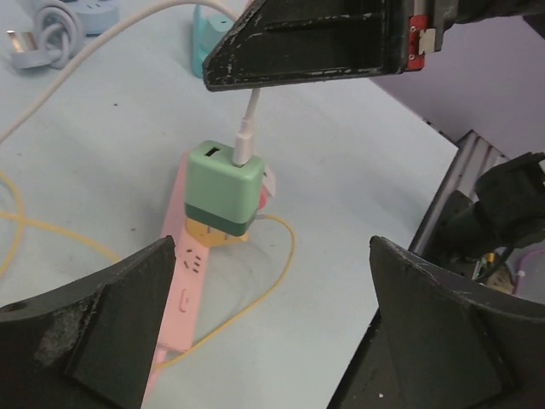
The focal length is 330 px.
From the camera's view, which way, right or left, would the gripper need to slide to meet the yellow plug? left
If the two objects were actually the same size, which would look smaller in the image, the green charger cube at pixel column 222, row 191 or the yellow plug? the yellow plug
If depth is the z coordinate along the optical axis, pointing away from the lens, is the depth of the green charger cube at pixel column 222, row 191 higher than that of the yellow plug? no
